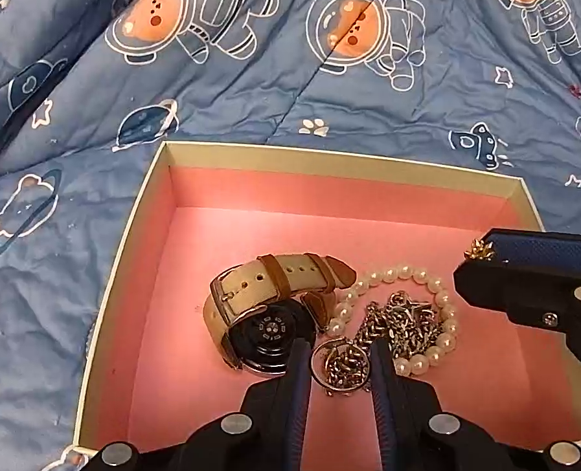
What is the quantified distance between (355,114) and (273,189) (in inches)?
4.41

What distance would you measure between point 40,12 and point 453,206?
0.961 ft

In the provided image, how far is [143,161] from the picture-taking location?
245 millimetres

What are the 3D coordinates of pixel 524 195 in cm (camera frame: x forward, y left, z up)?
(19.1, -12.8, 2.3)

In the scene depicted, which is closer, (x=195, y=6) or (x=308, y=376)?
(x=308, y=376)

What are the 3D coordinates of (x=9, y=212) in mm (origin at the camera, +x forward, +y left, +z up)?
(206, 180, 16)

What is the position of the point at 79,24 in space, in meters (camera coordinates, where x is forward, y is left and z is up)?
(0.224, 0.154, 0.147)

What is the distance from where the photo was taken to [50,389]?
150 mm

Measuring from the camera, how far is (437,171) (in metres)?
0.20

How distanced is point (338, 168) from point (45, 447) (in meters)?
0.20

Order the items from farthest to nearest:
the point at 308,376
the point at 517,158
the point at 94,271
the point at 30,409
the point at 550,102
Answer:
the point at 550,102
the point at 517,158
the point at 94,271
the point at 30,409
the point at 308,376

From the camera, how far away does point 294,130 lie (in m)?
0.28

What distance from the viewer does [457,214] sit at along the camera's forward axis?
223 millimetres

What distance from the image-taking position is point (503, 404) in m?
0.16

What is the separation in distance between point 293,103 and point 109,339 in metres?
0.21

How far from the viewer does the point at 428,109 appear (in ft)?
0.98

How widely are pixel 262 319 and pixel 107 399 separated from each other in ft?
0.26

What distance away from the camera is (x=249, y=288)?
13.5 centimetres

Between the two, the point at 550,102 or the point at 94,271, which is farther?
the point at 550,102

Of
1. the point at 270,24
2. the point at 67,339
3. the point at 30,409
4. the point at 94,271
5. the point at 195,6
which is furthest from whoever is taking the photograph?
the point at 270,24

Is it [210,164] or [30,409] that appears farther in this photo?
[210,164]

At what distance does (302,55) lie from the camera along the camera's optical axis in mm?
268

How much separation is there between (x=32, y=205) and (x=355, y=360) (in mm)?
212
